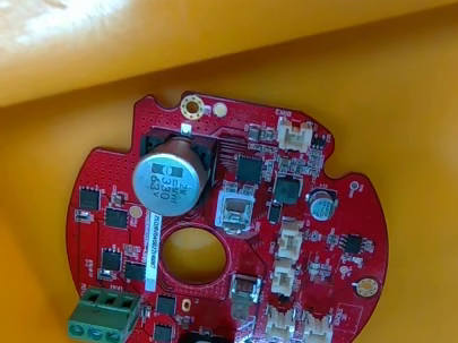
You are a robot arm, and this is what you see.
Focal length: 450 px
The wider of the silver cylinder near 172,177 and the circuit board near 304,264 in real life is the circuit board.
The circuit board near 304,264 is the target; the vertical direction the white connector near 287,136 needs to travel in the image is down.
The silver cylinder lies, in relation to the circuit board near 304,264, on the left side of it in the image.
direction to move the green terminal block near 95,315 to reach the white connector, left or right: right
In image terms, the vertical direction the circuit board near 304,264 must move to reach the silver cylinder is up.
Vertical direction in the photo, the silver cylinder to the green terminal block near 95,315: down.
